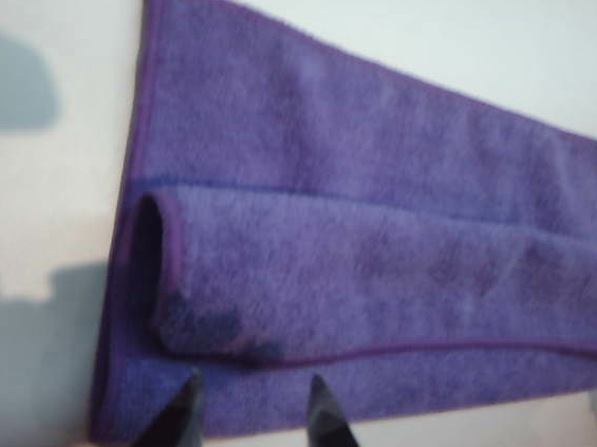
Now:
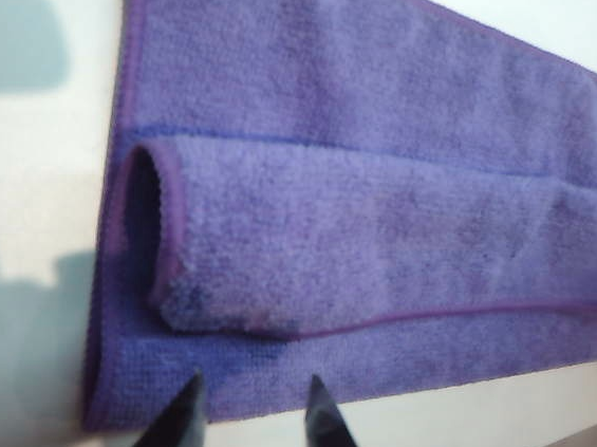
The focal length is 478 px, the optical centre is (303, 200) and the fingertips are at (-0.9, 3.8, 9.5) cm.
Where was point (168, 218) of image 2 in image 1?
[168, 252]
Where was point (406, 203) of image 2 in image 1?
[379, 245]
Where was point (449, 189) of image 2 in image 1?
[420, 233]
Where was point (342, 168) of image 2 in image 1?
[321, 213]
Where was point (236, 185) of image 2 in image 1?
[226, 226]
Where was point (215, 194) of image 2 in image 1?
[208, 234]
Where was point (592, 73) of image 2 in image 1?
[554, 129]
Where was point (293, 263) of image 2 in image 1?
[276, 294]
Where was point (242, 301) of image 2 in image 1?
[231, 326]
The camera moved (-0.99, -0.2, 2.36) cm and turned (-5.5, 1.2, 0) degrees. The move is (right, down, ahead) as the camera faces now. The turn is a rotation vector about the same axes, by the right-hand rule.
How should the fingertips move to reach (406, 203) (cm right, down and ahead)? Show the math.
Same point in image 1: (379, 245)
Lens distortion: small
Corrected for the turn = (379, 245) rotated by (5.5, -1.2, 0) degrees = (368, 199)
Shift in x = 368 − 406 = -38 px
Pixels from centre = 368 − 303 = 65 px
Depth = (focal length × move right − pixels from centre × move ahead) / shift = (478 × (-0.99) − 65 × 2.36) / (-38) = (-473.22 − 153.4) / (-38) = -626.62 / (-38) = 16.5 cm
Right of the camera = (x − centre x) × depth / focal length = (406 − 303) × 16.5 / 478 = 3.6 cm
Down from the camera = (y − centre y) × depth / focal length = (203 − 200) × 16.5 / 478 = 0.1 cm
Offset = (right, down, depth) − fingertips = (3.6, 0.1, 16.5) − (-0.9, 3.8, 9.5) = (4.5, -3.7, 7.0) cm
Between the fingers? no
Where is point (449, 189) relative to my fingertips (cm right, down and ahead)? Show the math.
Same point in image 1: (420, 233)
Lens distortion: small
Corrected for the turn = (420, 233) rotated by (5.5, -1.2, 0) degrees = (409, 187)
Shift in x = 409 − 449 = -40 px
Pixels from centre = 409 − 303 = 106 px
Depth = (focal length × move right − pixels from centre × move ahead) / shift = (478 × (-0.99) − 106 × 2.36) / (-40) = (-473.22 − 250.16) / (-40) = -723.38 / (-40) = 18.1 cm
Right of the camera = (x − centre x) × depth / focal length = (449 − 303) × 18.1 / 478 = 5.5 cm
Down from the camera = (y − centre y) × depth / focal length = (189 − 200) × 18.1 / 478 = -0.4 cm
Offset = (right, down, depth) − fingertips = (5.5, -0.4, 18.1) − (-0.9, 3.8, 9.5) = (6.4, -4.2, 8.6) cm
Between the fingers? no
